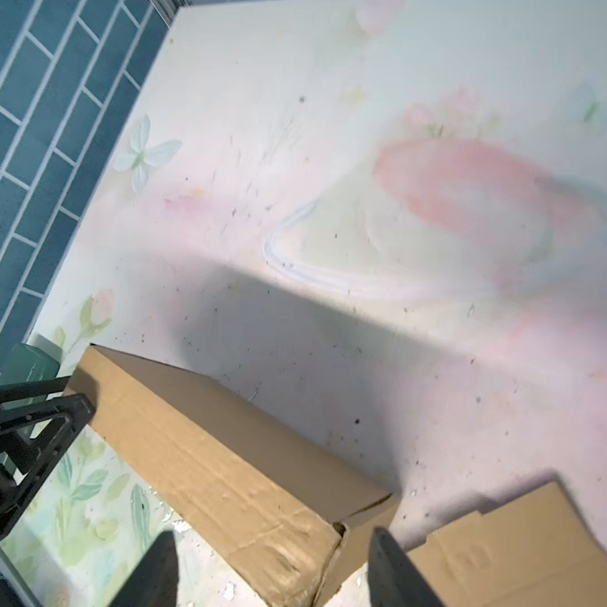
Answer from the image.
One statement says the box located at (516, 567) is right of the image centre; another says it is left. Which should be accepted, the first or the second?
[A] the first
[B] the second
Answer: [A]
If you swept your gaze across the photo from one side edge to the other, which edge, right or left, should you start from to reach the box located at (516, 567) as early as possible?
[A] left
[B] right
Answer: [B]
